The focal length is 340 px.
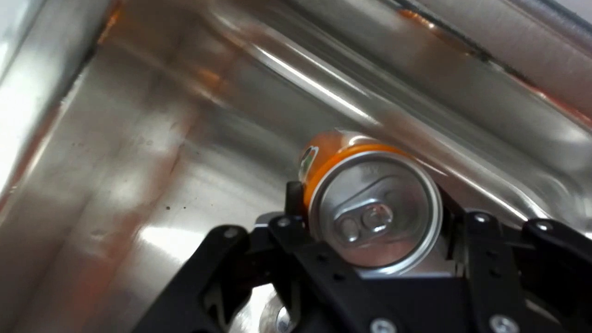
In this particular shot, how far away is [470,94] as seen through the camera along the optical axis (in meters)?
0.200

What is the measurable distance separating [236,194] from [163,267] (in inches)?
2.99

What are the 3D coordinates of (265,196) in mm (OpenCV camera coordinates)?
(-24, 20, 244)

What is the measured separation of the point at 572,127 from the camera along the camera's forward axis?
0.173m

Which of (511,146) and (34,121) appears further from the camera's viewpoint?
(511,146)

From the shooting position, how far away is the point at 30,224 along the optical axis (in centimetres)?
17.7

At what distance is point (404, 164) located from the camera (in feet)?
0.462

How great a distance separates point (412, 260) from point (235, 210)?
0.137 metres

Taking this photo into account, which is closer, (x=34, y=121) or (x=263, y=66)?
(x=34, y=121)

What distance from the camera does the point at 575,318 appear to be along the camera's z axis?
10.4 centimetres

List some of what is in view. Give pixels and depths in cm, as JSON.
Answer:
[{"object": "basin floor", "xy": [152, 153], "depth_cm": 22.5}]

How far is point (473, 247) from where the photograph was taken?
0.099m

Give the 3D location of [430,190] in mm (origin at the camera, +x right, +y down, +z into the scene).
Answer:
(55, 9, 143)

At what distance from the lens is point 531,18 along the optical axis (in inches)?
6.08

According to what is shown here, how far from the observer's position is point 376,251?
0.145m

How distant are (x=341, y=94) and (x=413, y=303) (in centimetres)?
16.9

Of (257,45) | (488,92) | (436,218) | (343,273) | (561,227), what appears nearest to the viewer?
(343,273)
